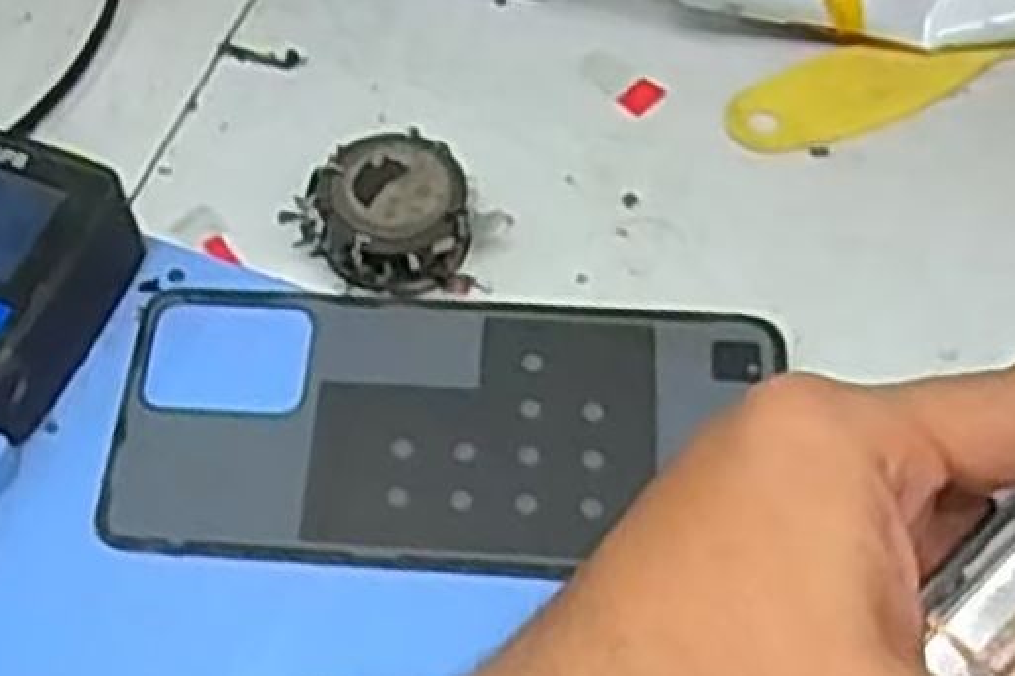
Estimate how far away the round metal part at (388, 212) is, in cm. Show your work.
Endpoints: (280, 214), (471, 214)
True size: about 5.1 cm
Size in pixels = 471 - 280 = 191 px
Focal length: about 1520 px
Distance from the camera = focal length * true size / size in pixels = 1520 * 5.1 / 191 = 40.6 cm
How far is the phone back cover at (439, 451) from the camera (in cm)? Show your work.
Endpoints: (140, 331), (785, 365)
True size: about 15.8 cm
Size in pixels = sqrt((785 - 140)^2 + (365 - 331)^2) = 646 px
Distance from the camera = focal length * true size / size in pixels = 1520 * 15.8 / 646 = 37.2 cm
